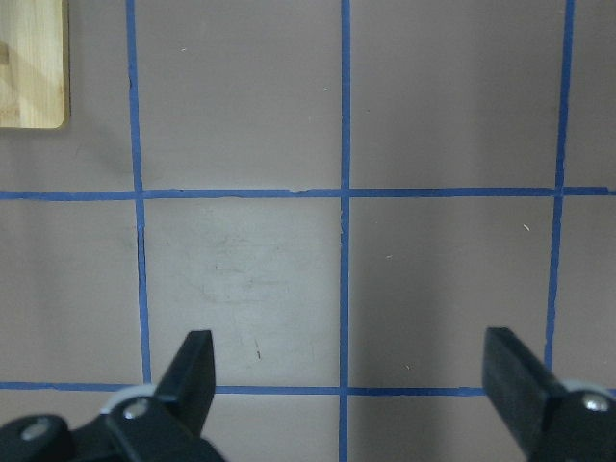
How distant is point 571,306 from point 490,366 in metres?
0.455

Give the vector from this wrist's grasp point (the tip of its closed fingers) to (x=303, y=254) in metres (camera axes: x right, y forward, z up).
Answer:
(-0.026, 0.365, 0.009)

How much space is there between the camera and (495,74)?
1.618 feet

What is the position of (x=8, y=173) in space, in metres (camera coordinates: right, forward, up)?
(-0.360, 0.525, 0.065)

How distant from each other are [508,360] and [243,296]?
43.3cm

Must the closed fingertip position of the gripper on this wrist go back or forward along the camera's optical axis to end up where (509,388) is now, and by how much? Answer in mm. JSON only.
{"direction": "back", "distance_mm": 35}

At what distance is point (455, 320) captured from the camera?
527mm

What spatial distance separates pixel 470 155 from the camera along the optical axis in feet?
1.655

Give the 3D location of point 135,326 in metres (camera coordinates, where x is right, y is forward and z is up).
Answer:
(-0.217, 0.541, -0.117)

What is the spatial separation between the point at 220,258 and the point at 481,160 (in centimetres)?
31.8

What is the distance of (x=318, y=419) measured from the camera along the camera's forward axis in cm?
54.7

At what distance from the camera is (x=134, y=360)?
1.792ft

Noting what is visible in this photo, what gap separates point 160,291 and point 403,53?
390 mm

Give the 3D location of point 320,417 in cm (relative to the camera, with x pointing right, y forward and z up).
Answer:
(0.6, 54.6, -22.8)

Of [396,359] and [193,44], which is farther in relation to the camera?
[396,359]

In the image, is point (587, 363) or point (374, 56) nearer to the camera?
point (374, 56)

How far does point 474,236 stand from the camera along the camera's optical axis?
1.689 feet

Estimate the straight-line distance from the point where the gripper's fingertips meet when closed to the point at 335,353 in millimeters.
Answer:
393

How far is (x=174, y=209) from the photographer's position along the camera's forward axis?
0.523 meters

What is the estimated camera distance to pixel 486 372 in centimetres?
14.2

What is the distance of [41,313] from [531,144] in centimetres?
60.6

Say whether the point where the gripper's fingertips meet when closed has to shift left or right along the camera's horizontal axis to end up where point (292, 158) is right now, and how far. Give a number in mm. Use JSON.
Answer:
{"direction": "left", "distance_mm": 38}

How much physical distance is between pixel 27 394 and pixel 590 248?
0.698 m

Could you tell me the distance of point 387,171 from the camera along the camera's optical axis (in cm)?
51.0
